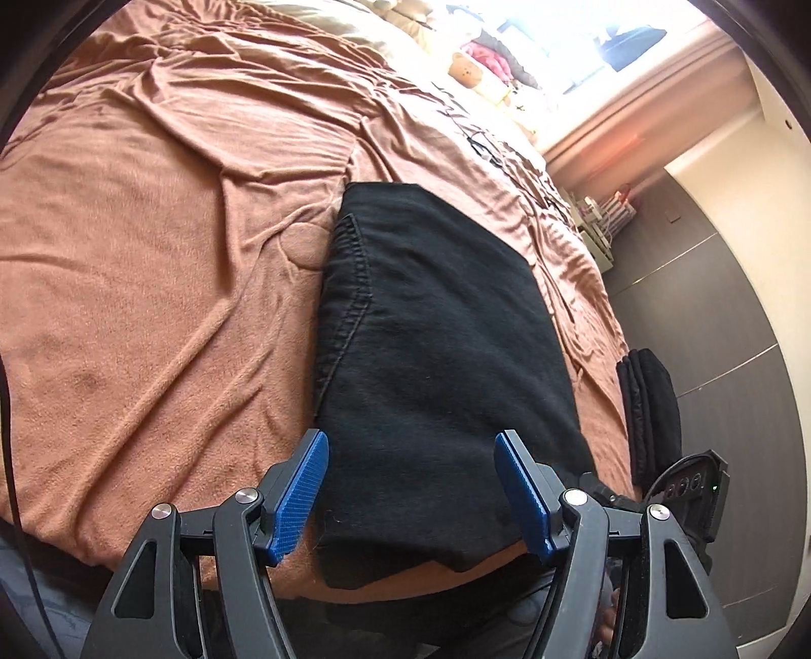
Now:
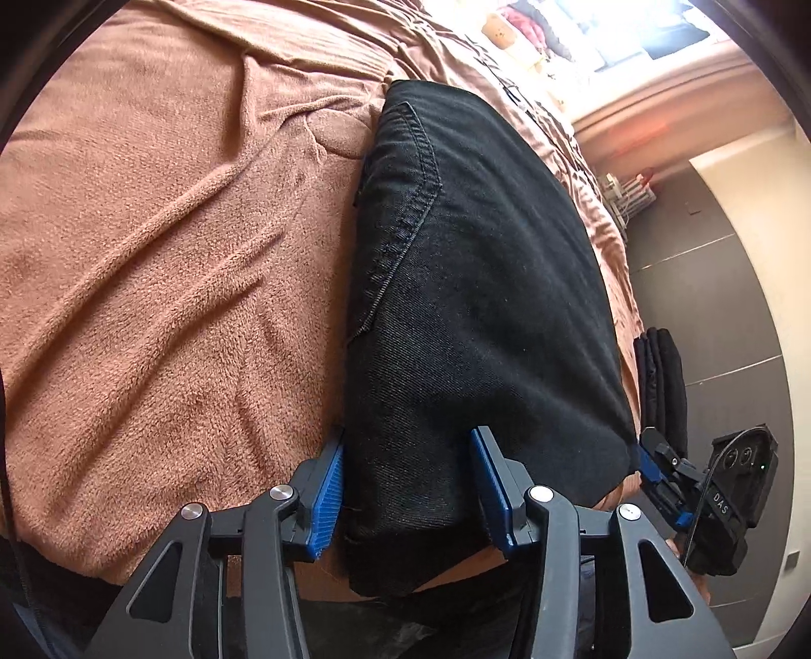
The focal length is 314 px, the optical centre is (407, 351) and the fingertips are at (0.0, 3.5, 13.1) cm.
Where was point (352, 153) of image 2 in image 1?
[317, 266]
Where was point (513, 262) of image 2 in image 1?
[437, 344]
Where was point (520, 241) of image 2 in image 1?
[446, 324]
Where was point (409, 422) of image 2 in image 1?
[343, 471]
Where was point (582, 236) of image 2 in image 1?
[531, 293]
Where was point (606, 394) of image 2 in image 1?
[545, 437]
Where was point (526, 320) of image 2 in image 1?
[450, 389]
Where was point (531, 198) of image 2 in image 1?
[468, 275]
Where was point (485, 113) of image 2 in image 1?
[424, 202]
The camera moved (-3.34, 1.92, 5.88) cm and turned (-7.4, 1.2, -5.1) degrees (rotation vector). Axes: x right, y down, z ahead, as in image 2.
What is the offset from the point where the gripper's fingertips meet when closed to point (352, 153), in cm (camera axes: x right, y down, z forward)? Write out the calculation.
Same point in image 1: (317, 266)
Lens distortion: too large to triangulate
Depth by eye ~ 16.3 cm
Right of the camera ~ -3.4 cm
Down from the camera ~ -12.2 cm
From the fingertips = (right, down, depth) - fingertips = (-3.4, -12.2, 16.3) - (0.0, 3.5, 13.1) = (-3.4, -15.7, 3.2) cm
Between the fingers? no
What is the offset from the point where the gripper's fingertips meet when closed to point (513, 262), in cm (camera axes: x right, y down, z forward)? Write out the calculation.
Same point in image 1: (437, 344)
Lens distortion: too large to triangulate
Depth by eye ~ 14.6 cm
Right of the camera ~ 5.3 cm
Down from the camera ~ -4.4 cm
From the fingertips = (right, down, depth) - fingertips = (5.3, -4.4, 14.6) - (0.0, 3.5, 13.1) = (5.3, -7.9, 1.5) cm
Between the fingers? no
